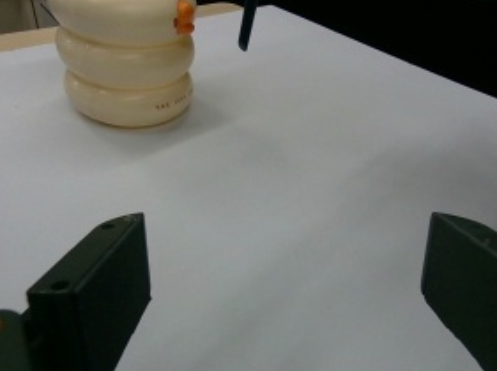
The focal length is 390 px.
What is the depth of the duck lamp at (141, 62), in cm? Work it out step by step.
Real size ≈ 9.2 cm
Endpoints: (64, 62), (191, 62)
Size in the image = 191 − 64 = 127 px
Distance from the camera = focal length × real size / size in the image = 390 × 9.2 / 127 = 28.3 cm
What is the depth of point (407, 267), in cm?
24.4
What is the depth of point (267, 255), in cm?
23.3
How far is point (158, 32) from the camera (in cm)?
26.0
